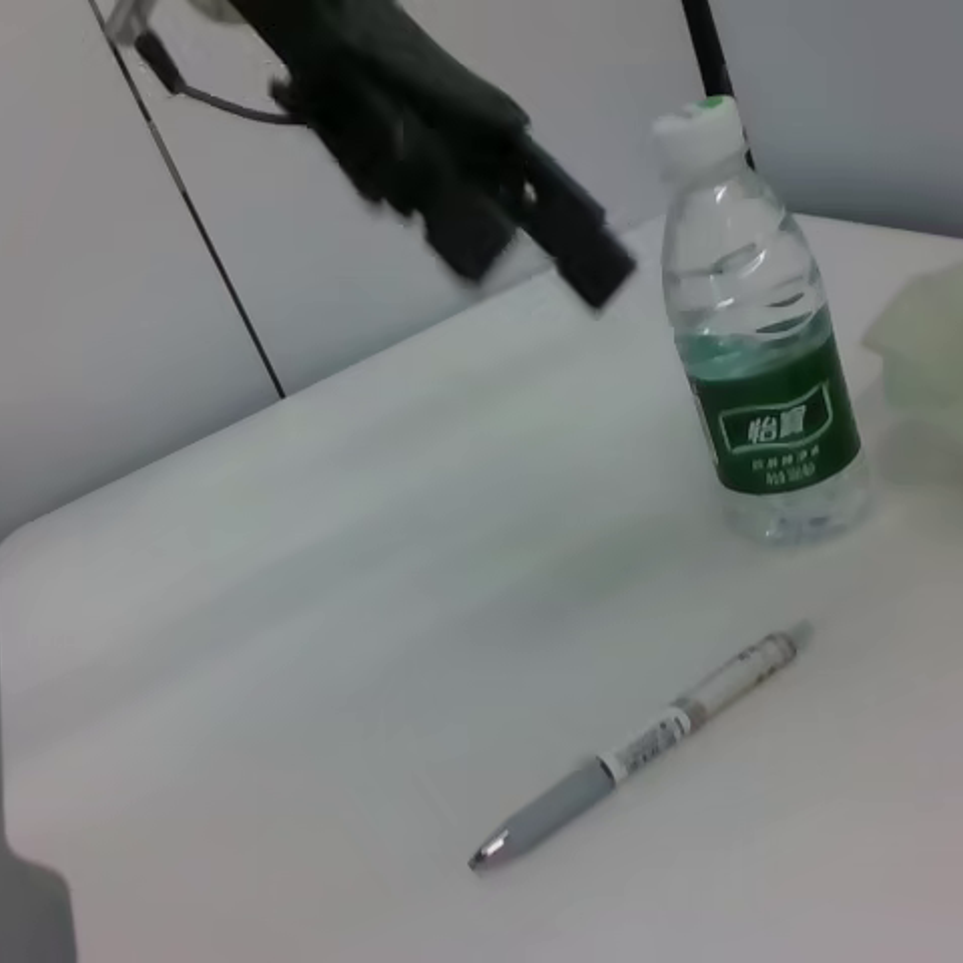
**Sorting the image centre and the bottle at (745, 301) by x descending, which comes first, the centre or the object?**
the object

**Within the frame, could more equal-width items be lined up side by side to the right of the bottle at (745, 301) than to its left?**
no

